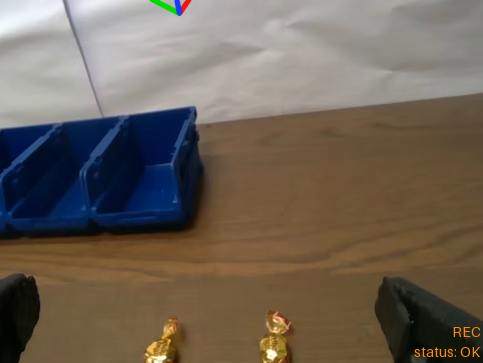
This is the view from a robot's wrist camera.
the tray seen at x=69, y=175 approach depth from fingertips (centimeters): 35.6
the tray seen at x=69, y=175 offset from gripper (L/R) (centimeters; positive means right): -20.0
